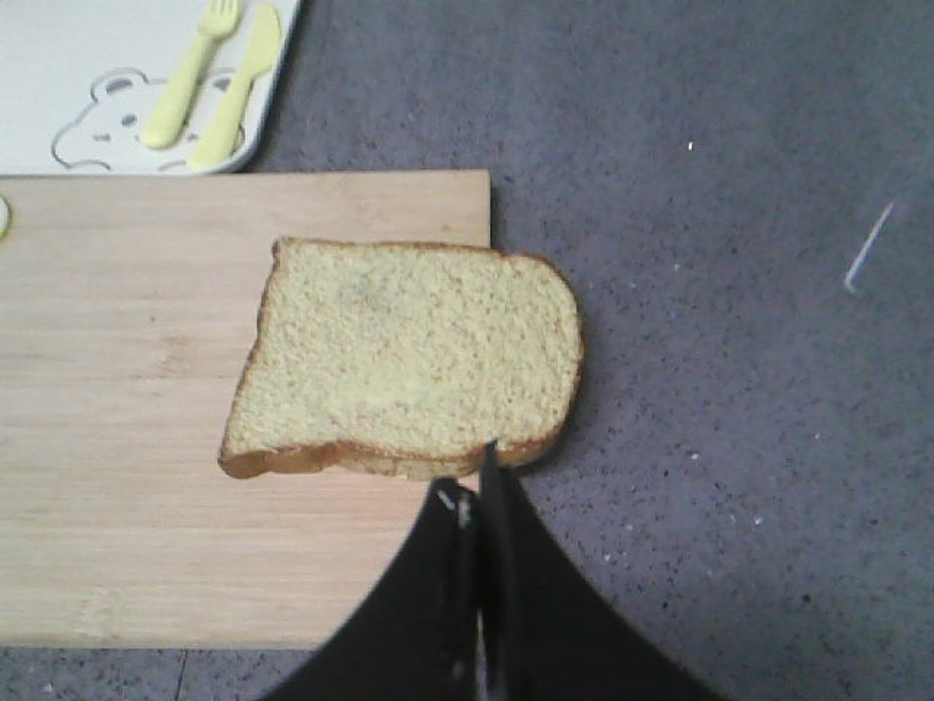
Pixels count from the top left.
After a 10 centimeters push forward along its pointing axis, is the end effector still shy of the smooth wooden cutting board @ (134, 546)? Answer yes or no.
Yes
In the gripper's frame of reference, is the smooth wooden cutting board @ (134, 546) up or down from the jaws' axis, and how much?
10.4 centimeters down
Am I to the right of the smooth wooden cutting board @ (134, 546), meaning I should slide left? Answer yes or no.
Yes
